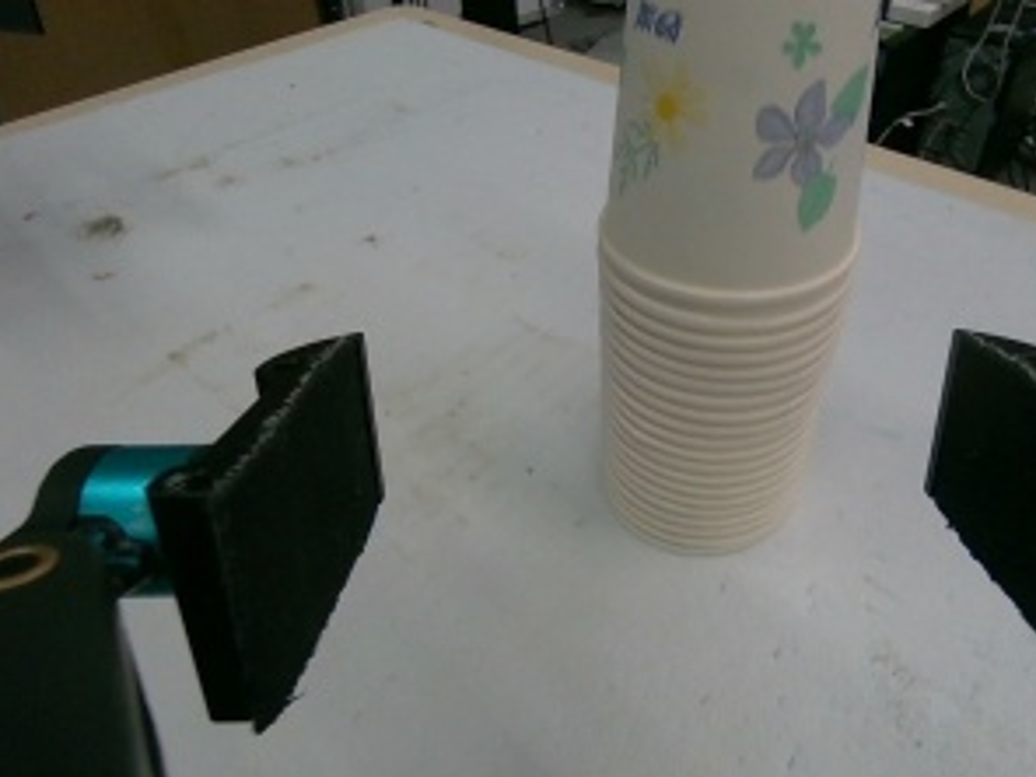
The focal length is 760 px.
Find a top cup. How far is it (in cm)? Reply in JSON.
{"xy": [747, 75], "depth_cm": 15.6}
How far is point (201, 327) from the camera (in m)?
0.358
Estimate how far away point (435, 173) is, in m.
0.467
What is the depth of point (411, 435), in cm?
30.4
